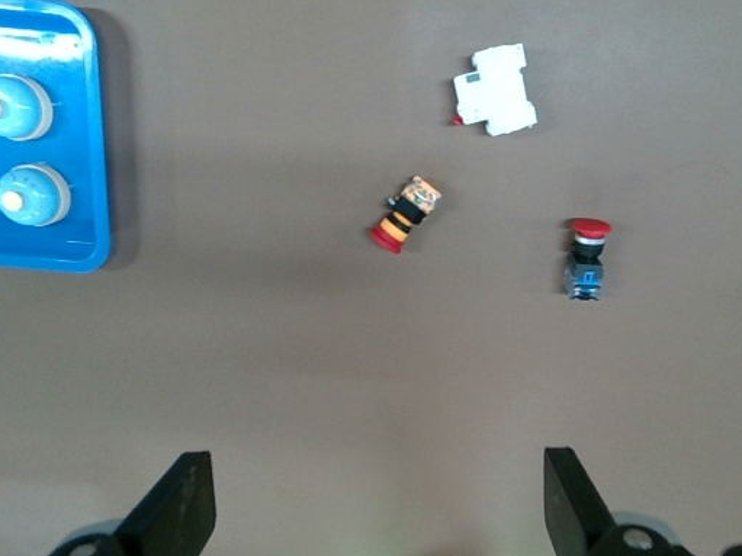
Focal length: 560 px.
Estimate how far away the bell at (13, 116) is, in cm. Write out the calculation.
Real size ≈ 6.2 cm
Endpoints: (13, 74), (13, 140)
Size in the image = 140 - 74 = 66 px
Distance from the camera = focal length × real size / size in the image = 560 × 6.2 / 66 = 52.6 cm
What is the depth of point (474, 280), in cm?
60.0
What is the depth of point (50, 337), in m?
0.638
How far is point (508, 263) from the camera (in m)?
0.593
